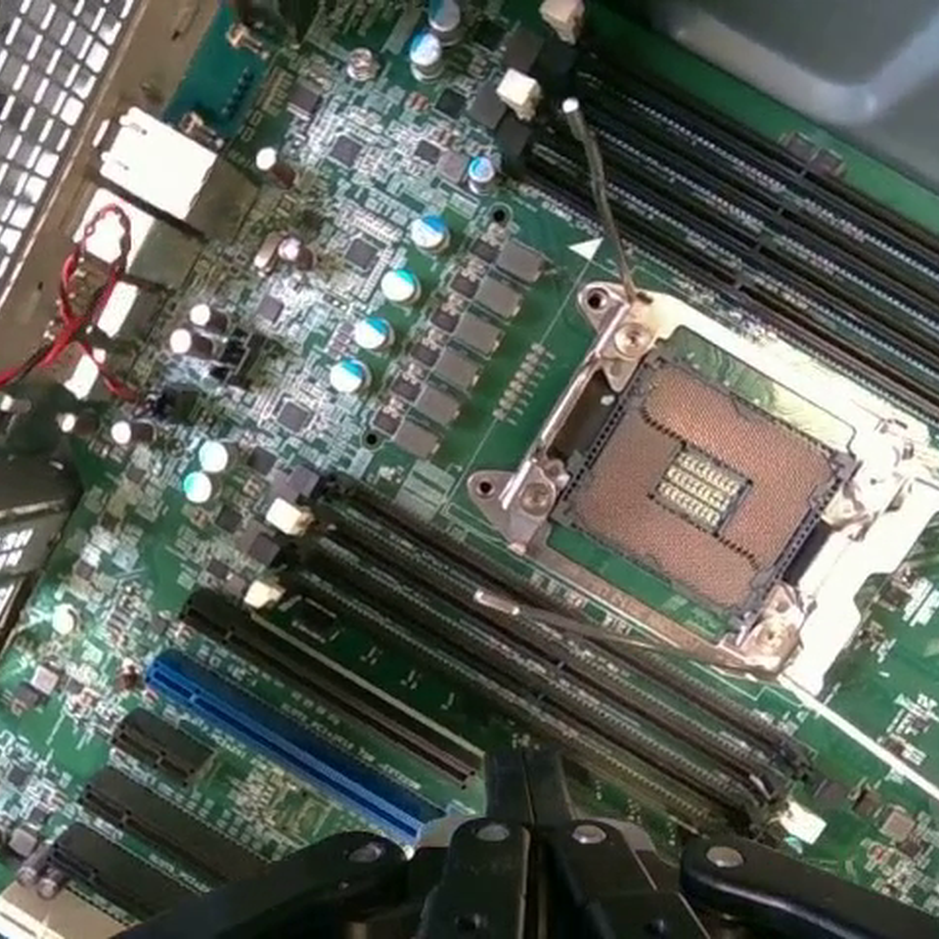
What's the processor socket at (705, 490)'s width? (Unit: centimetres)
It's about 5.8 centimetres across.
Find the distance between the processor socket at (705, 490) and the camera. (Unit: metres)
Roughly 0.199 metres from the viewpoint.
